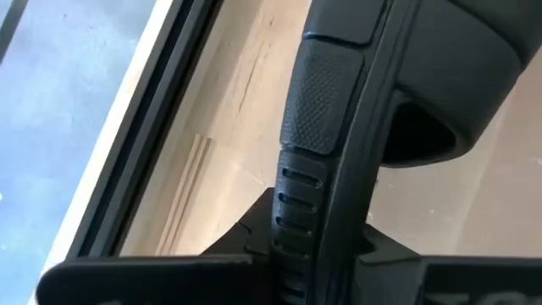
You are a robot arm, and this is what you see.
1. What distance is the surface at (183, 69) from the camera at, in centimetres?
17.8
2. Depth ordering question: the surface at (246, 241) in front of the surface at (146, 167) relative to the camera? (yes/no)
Yes
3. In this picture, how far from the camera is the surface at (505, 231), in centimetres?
15.3
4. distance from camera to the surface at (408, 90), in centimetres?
5.9
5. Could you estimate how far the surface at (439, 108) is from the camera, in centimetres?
6.1
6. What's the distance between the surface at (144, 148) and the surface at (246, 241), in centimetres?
13.6
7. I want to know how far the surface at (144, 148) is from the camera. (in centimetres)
17.5
